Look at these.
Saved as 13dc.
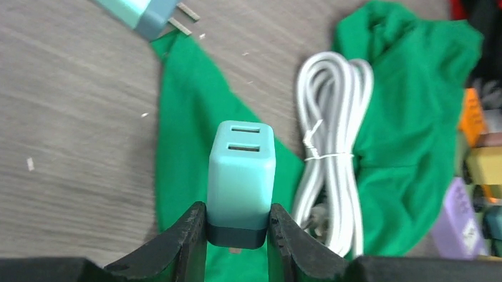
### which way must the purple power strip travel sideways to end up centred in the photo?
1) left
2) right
1)

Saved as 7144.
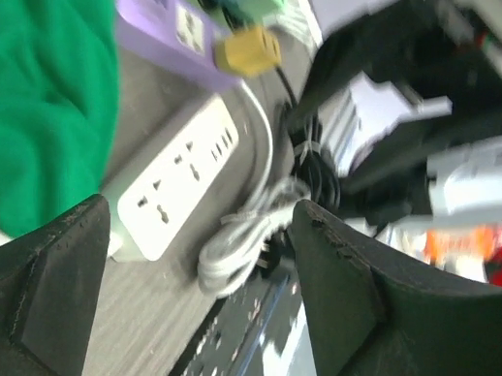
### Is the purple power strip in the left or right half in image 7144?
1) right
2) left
2)

